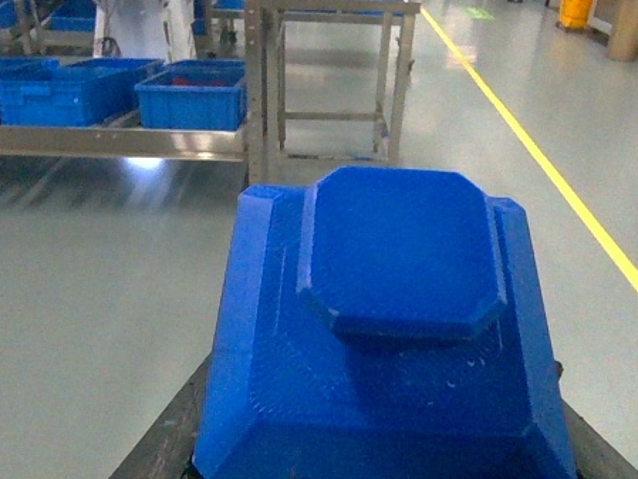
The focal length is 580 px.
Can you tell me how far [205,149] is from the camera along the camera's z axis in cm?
199.2

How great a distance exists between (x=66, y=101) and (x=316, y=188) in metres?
2.149

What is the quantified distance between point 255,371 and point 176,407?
18 millimetres

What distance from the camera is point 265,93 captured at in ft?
6.941

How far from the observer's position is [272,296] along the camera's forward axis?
0.072m

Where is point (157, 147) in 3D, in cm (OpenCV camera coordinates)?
(-55.9, -31.9, 198.6)

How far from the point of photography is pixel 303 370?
0.066 metres

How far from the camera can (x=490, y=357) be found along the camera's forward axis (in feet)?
0.223

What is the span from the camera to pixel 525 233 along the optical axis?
0.263 ft

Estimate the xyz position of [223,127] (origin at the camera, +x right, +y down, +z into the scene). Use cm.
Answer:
(-33.0, -38.9, 199.5)

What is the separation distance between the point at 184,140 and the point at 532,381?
200.5cm

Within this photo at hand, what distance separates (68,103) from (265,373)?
7.063ft

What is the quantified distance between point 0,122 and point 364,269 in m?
2.315

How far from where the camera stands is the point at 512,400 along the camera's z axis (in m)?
0.065

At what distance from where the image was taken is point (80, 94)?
1.964 meters

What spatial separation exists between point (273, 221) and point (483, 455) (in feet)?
0.131

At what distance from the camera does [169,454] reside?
0.068 m

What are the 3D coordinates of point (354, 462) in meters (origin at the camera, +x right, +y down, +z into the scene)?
(0.004, 0.026, 0.066)
